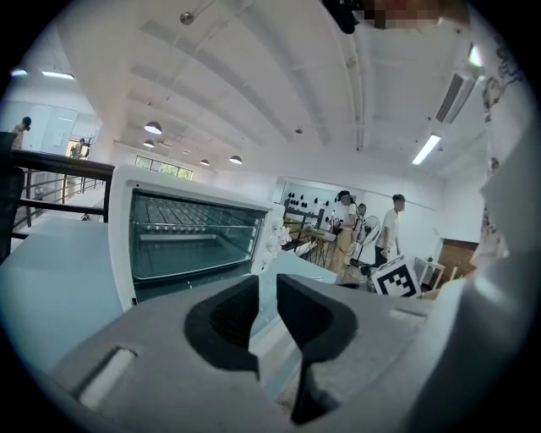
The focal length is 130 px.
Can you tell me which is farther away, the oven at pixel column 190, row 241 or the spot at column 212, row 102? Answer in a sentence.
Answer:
Between the oven at pixel column 190, row 241 and the spot at column 212, row 102, the object deeper in the scene is the spot at column 212, row 102.
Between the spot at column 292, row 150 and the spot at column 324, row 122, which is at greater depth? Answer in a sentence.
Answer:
Out of the spot at column 292, row 150 and the spot at column 324, row 122, the one further from the camera is the spot at column 292, row 150.
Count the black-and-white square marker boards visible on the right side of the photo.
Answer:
One
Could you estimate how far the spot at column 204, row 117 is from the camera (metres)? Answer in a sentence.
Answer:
In camera coordinates, the spot at column 204, row 117 has a depth of 3.28 m.
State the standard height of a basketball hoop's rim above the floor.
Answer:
10 feet (about 3.05 m)
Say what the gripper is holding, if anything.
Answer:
Nothing
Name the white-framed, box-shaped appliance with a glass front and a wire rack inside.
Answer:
A toaster oven
